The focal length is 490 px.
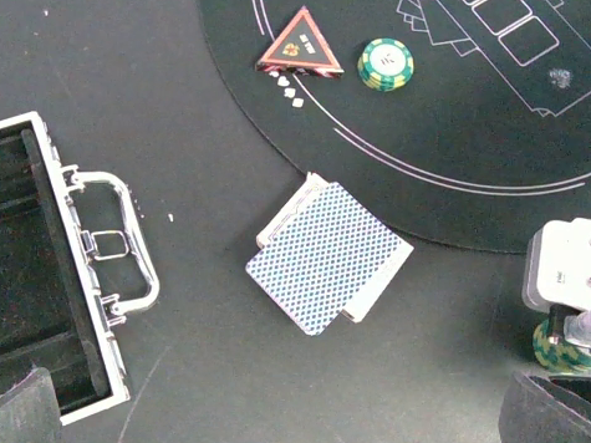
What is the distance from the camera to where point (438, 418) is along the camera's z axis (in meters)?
0.332

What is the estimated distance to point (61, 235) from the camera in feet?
1.007

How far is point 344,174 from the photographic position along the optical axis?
374mm

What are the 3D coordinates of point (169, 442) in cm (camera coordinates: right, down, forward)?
(-8.2, 14.4, 31.0)

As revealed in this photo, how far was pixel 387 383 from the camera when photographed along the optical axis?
335mm

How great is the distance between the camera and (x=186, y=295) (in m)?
0.338

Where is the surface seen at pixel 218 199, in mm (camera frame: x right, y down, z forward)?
(-57, -16, 361)

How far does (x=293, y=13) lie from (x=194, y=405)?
0.318m

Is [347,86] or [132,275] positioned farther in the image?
[347,86]

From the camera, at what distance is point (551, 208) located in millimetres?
383

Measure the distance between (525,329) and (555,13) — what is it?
0.280 meters

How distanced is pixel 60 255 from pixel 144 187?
82mm

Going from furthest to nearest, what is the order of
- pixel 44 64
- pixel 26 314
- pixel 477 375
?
pixel 44 64 → pixel 477 375 → pixel 26 314

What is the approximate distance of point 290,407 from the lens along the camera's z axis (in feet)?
1.063

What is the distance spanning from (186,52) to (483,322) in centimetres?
30.9

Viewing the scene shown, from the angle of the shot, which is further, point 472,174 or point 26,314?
point 472,174

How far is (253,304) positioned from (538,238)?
0.608ft

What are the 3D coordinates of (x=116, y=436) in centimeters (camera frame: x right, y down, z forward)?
(-11.7, 14.0, 30.7)

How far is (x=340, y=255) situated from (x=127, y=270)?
0.149m

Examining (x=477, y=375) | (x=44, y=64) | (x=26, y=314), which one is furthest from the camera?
(x=44, y=64)

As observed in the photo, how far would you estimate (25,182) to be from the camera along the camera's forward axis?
0.332 meters

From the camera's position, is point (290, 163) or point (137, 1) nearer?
point (290, 163)

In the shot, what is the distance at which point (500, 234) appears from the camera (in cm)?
37.3
